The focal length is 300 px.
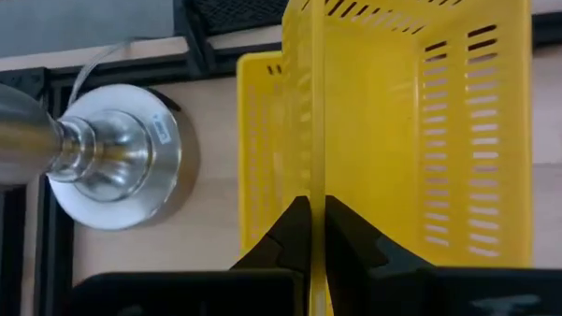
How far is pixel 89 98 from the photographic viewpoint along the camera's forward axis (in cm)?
27.0

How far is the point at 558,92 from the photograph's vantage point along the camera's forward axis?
0.242 meters

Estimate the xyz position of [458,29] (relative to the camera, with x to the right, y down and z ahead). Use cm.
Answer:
(9.8, -7.1, 16.4)

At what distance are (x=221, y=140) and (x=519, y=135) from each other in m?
0.222

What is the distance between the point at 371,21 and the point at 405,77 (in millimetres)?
40

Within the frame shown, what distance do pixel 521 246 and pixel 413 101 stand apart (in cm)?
9.5

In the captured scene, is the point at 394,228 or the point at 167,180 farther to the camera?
the point at 167,180

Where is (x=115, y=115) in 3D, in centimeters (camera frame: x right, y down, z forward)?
(-13.9, -3.6, 25.4)

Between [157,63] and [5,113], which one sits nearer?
[5,113]

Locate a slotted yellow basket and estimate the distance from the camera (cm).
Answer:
[412, 118], 18.7 cm

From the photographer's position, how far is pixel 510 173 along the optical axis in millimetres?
144

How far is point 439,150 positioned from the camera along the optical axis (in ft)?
0.585

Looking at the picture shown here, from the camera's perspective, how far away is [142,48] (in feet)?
0.959

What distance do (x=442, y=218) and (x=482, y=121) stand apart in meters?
0.060

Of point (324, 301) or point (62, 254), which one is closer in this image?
point (324, 301)

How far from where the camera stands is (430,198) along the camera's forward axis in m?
0.183

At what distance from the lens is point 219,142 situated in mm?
284

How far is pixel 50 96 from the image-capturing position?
295 mm
